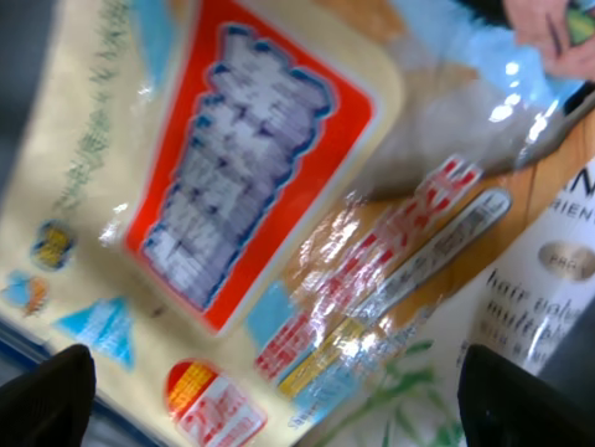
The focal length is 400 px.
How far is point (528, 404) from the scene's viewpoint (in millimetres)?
72

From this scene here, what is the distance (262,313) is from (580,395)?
125mm

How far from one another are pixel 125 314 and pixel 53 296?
2.9cm

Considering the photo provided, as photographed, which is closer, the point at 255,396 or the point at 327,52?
the point at 327,52

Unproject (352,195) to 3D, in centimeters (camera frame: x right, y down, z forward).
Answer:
(1.1, -0.6, 8.6)

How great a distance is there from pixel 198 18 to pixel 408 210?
59 mm

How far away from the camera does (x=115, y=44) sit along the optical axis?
0.309ft

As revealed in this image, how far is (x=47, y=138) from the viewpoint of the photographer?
114mm

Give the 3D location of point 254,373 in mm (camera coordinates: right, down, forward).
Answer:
(-13, 44, 117)

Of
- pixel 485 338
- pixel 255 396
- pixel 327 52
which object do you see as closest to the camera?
pixel 327 52

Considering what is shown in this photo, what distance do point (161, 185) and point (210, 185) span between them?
16 millimetres

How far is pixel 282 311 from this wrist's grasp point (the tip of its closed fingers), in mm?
15

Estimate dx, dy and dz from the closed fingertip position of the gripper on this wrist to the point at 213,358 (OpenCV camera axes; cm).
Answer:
(-1.8, 0.7, 2.7)

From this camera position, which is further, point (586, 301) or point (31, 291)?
point (31, 291)

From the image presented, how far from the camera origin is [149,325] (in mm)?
128

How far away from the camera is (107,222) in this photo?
0.118m

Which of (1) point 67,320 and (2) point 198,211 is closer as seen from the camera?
(2) point 198,211

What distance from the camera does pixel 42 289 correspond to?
0.134 m

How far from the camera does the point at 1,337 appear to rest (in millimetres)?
149

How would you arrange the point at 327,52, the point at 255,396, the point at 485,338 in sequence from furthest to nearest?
the point at 255,396, the point at 485,338, the point at 327,52

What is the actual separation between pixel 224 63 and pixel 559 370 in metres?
0.159

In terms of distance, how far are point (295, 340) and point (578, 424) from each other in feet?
0.198

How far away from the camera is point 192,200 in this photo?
0.342 feet

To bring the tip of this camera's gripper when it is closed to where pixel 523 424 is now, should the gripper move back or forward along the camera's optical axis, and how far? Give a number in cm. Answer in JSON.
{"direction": "back", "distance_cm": 2.1}

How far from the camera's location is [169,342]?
0.419 ft

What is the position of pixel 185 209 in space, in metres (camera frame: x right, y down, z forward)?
(-0.030, -0.004, 0.106)

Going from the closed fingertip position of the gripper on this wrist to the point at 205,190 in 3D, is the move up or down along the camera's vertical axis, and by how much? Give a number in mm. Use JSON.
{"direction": "up", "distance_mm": 42}
